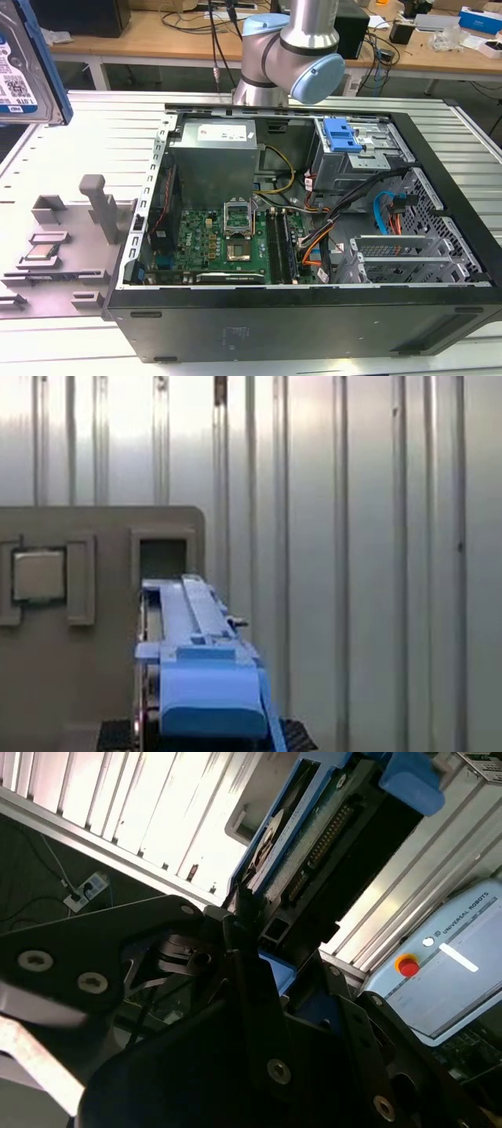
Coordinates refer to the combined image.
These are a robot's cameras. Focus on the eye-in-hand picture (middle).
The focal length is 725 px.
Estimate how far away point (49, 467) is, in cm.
48.0
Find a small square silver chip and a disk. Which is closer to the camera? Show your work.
Small square silver chip: at (42, 573), depth ~ 46.0 cm
Disk: at (204, 705), depth ~ 12.2 cm
Depths: 12.2 < 46.0
Closer: disk
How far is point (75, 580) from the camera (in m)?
0.46
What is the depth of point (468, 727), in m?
0.48
